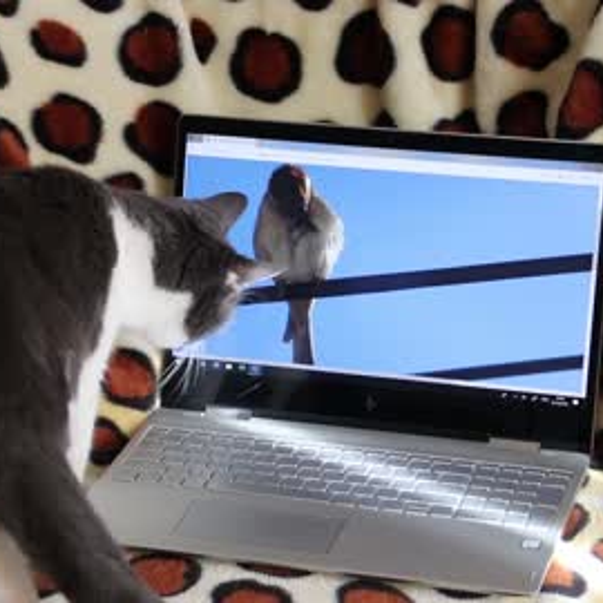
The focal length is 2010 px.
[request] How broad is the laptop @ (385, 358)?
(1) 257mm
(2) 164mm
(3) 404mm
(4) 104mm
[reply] 3
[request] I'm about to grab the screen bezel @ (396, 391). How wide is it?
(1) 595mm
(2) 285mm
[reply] 2
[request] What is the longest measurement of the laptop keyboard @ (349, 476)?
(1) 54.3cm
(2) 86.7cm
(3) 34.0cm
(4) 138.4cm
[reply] 3
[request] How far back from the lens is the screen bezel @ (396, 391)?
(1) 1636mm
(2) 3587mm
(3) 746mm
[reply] 1
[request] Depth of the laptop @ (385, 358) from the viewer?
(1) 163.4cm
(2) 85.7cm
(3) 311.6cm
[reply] 1
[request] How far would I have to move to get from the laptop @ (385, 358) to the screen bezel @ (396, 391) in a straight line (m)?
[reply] 0.029m
